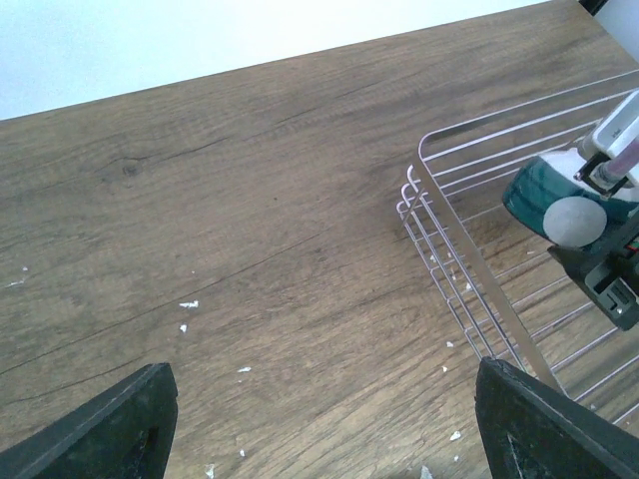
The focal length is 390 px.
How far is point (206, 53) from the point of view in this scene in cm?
40.7

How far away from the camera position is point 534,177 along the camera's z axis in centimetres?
32.3

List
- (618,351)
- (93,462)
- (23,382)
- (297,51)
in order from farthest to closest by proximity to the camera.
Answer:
1. (297,51)
2. (618,351)
3. (23,382)
4. (93,462)

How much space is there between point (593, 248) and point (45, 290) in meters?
0.43

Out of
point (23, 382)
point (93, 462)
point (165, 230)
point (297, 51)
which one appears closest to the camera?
point (93, 462)

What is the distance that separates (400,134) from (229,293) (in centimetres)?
26.3

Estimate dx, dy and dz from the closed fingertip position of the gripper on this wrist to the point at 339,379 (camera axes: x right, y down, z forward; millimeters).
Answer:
(13, 79, 229)

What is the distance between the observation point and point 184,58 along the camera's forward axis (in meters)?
0.40

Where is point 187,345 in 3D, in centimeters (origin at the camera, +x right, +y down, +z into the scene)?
(-10.9, 8.2, 31.2)

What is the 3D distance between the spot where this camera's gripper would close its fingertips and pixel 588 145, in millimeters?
221

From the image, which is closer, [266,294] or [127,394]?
[127,394]

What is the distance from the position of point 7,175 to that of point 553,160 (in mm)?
470

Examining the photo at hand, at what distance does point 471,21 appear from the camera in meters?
0.56

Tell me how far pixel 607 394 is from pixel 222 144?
17.43 inches

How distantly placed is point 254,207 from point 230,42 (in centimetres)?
18.3

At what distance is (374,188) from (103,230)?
0.851 feet

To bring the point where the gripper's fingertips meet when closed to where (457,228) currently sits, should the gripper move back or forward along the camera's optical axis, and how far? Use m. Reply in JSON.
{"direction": "forward", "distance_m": 0.179}

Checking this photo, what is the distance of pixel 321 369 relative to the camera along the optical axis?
32.4 centimetres

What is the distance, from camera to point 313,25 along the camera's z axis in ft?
1.45

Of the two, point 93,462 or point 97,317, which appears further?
point 97,317

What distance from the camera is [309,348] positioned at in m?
0.33

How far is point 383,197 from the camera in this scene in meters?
0.41

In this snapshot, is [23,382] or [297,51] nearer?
[23,382]

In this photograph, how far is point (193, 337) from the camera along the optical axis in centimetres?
31.6

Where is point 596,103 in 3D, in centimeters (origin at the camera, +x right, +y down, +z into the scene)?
(37.5, -19.2, 53.1)

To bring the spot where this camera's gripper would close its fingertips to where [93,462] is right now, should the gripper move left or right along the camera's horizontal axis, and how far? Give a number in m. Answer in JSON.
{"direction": "left", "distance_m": 0.038}

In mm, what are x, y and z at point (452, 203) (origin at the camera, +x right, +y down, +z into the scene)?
(139, -43, 420)
